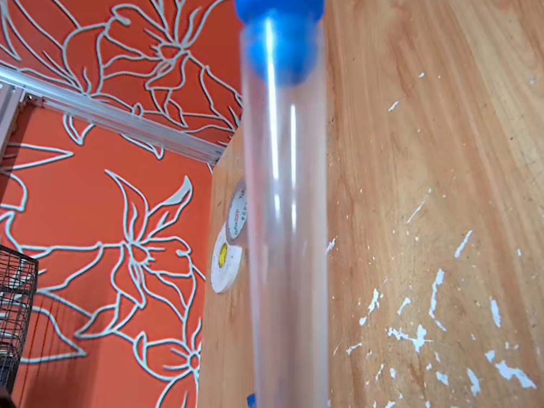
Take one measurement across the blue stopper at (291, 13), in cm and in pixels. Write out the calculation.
True span ≈ 1.4 cm
Opposite edges: (237, 13), (323, 13)
Span in pixels = 323 - 237 = 86 px
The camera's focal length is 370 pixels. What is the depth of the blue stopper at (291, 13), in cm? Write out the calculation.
Distance from the camera = focal length × true span / span in pixels = 370 × 1.4 / 86 = 6.0 cm
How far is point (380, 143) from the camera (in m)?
0.330
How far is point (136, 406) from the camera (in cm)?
62.8
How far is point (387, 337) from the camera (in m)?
0.280
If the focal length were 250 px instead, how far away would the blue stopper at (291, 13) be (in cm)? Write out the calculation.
Distance from the camera = focal length × true span / span in pixels = 250 × 1.4 / 86 = 4.1 cm
